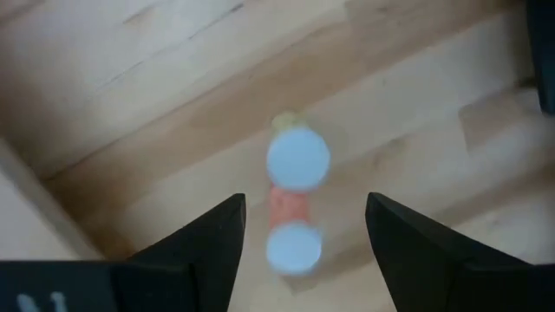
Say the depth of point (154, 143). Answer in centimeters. 17.7 cm
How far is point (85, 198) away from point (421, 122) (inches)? 9.2 in
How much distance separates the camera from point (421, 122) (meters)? 0.177 m
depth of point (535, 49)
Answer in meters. 0.152 m
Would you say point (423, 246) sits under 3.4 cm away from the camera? no
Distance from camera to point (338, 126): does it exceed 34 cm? no
